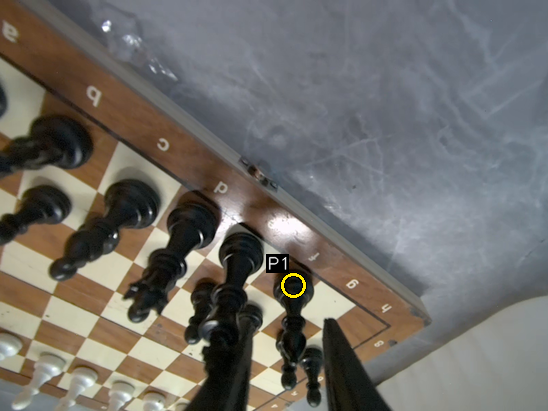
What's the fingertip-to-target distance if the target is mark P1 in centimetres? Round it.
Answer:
Mark P1 is 2 centimeters away.
